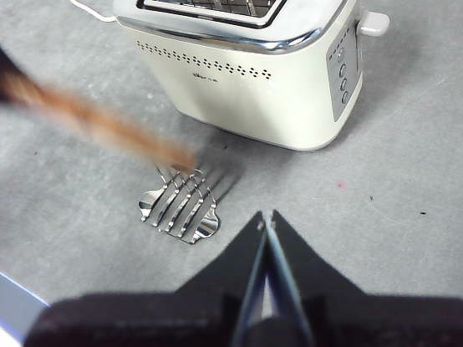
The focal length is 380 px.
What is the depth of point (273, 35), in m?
0.315
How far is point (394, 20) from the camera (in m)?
0.549
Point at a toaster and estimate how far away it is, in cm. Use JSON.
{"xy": [248, 35], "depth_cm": 32.2}
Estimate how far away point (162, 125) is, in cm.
53.6
